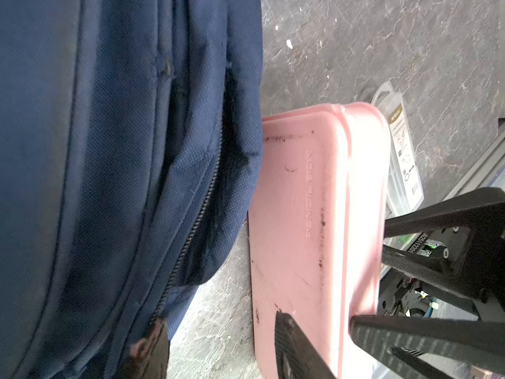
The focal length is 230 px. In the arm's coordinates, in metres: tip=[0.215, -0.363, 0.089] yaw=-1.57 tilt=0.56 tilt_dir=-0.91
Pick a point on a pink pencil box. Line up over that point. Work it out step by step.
Pink pencil box: pixel (298, 217)
Spot straight below the gripper: (196, 299)
Gap right in the image ≈ 0.048 m
Gap up in the image ≈ 0.039 m
Image right, in the arm's axes = (cos(yaw), sin(yaw)) = (cos(-1.57), sin(-1.57)) = (0.001, -1.000)
Image up, in the arm's axes = (-sin(yaw), cos(yaw)) = (1.000, 0.001)
Move = gap right * image right + gap up * image up = 0.048 * (0.001, -1.000) + 0.039 * (1.000, 0.001) = (0.039, -0.048) m
Target = tip + move = (0.215, -0.363) + (0.039, -0.048) = (0.254, -0.411) m
Length of the move = sqrt(0.039^2 + (-0.048)^2) = 0.062 m
Lined up before the move (within 0.02 m)? 0.062 >= 0.02, so no
